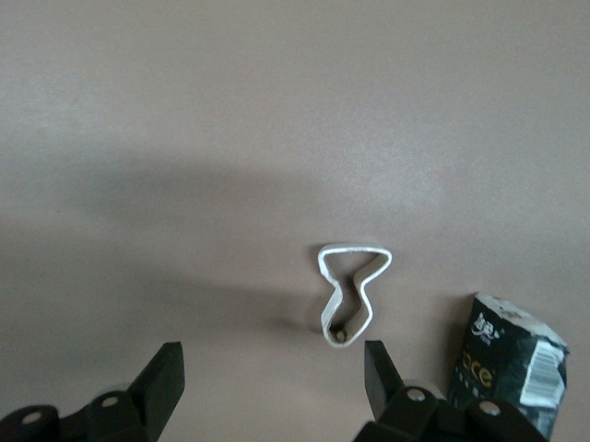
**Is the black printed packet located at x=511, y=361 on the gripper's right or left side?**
right

